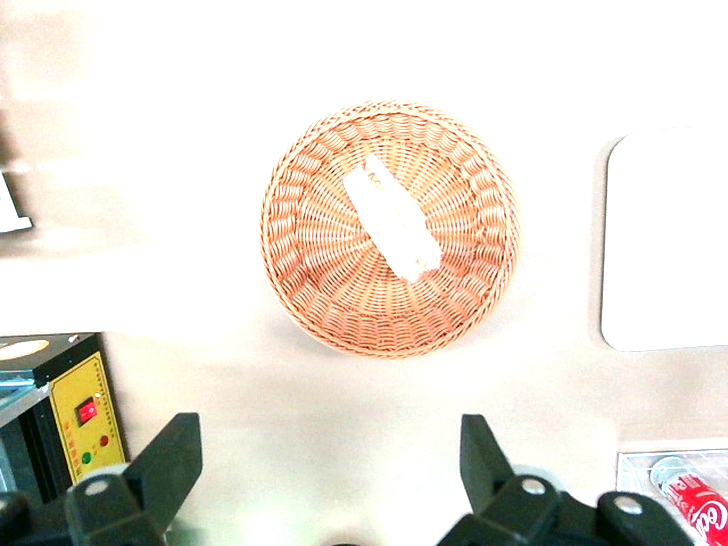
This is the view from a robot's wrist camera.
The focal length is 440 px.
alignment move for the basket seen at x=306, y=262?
Left: 6.0 centimetres and up: 0.9 centimetres.
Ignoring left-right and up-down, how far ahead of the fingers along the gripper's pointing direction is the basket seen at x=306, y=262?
38.9 centimetres.
